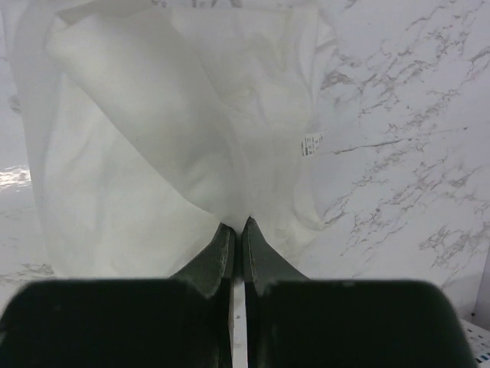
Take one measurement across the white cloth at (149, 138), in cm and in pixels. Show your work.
True size ≈ 22.7 cm
Edges: (26, 138), (302, 138)
Size in the image = 302 - 26 = 276 px
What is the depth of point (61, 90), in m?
0.213
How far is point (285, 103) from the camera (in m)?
0.267
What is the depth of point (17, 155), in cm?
22.4
